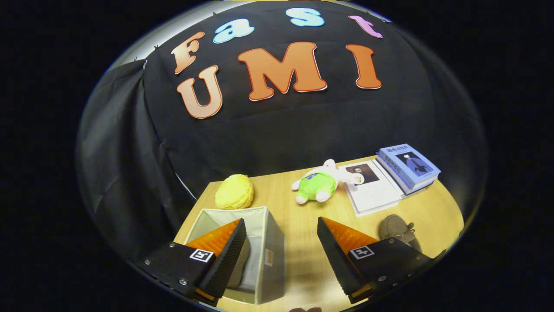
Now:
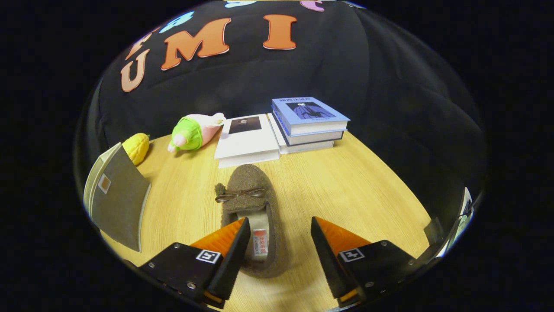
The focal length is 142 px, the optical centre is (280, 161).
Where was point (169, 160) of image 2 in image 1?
[293, 209]
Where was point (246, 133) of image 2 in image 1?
[370, 184]
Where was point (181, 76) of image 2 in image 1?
[277, 111]
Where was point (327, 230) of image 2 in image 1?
on the gripper
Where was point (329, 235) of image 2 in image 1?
on the gripper
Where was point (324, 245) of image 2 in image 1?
on the gripper
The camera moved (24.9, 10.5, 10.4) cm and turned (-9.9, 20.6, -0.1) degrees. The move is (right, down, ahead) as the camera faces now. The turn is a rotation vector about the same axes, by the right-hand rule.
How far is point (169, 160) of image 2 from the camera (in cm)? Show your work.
In image 1: (293, 209)
Lens distortion: too large to triangulate
Estimated depth ≈ 37.5 cm
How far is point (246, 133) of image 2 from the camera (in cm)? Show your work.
In image 1: (370, 184)
Lens distortion: too large to triangulate
Estimated depth ≈ 40.3 cm
